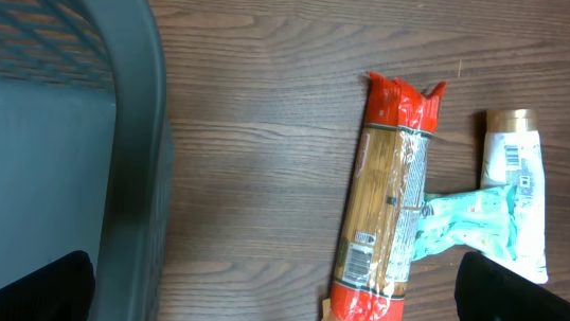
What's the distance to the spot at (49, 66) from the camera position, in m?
approx. 0.265 metres
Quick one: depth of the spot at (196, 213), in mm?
approx. 393 millimetres
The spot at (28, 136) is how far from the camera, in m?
approx. 0.341 metres
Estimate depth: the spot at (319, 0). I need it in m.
approx. 0.400 metres
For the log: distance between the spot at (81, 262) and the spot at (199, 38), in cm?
approx. 34.2 centimetres
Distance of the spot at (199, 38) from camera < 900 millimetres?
yes
